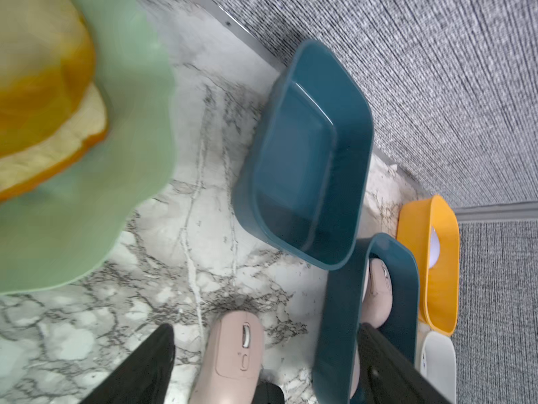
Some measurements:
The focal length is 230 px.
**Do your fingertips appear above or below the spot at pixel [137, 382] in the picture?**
The fingertips appear above the spot at pixel [137, 382] in the picture.

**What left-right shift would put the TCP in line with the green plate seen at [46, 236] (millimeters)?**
137 mm left to line up with the green plate seen at [46, 236].

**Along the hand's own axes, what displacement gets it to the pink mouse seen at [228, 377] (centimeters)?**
The TCP reaches the pink mouse seen at [228, 377] after a tool-frame translation of 3.0 cm left, 13.9 cm down and 5.7 cm forward.

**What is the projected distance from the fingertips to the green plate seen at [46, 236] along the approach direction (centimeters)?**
5.9 cm.

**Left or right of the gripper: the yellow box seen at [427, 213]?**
Easy: right.

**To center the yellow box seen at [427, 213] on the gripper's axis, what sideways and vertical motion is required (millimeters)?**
To line the gripper up with the yellow box seen at [427, 213] in its own frame, it should move 308 mm right and 112 mm down.

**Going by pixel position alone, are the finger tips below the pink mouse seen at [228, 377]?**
Nope.

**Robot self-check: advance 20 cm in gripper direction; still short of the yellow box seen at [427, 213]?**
yep

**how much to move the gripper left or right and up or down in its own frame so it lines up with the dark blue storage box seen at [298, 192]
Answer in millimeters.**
The alignment correction needed for the dark blue storage box seen at [298, 192] in gripper coordinates is 53 mm right and 39 mm down.

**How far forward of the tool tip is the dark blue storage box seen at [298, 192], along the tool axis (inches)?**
I'd say 8.9 in.

